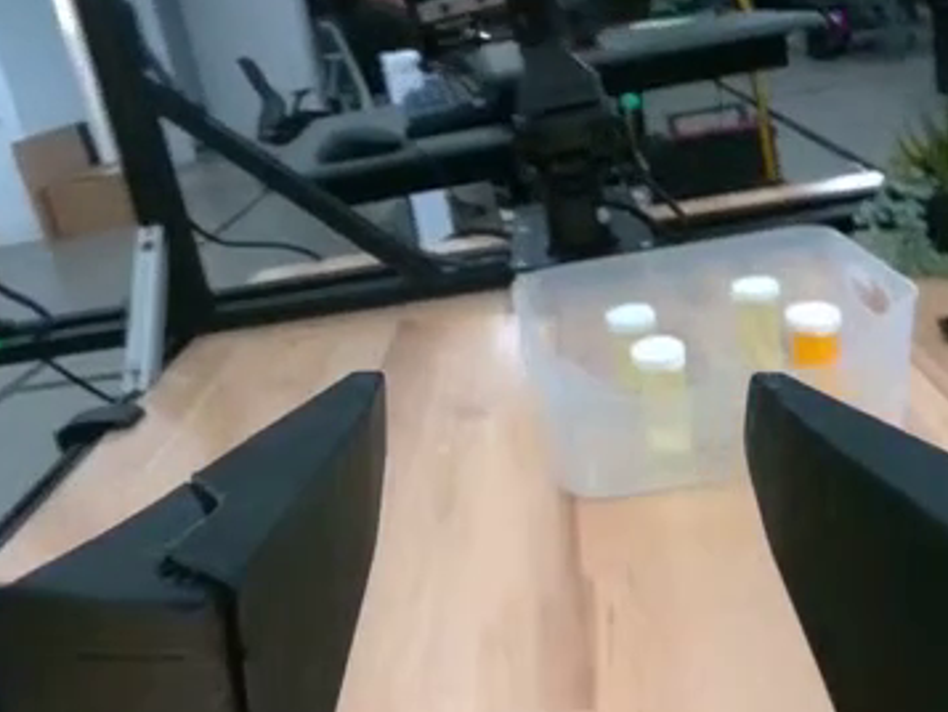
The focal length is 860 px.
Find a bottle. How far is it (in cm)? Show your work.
Location: (657, 354)
Endpoints: (657, 335), (666, 452)
Span in the image = √((666 - 657)² + (452 - 335)²) = 117 px
Physical span ≈ 5.8 cm
Depth = focal length · physical span / span in the image = 860 · 5.8 / 117 = 42.6 cm
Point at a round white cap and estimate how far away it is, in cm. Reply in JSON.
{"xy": [811, 317], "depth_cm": 44.0}
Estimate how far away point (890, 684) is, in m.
0.076
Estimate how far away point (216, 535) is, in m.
0.065
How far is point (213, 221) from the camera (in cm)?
80.2
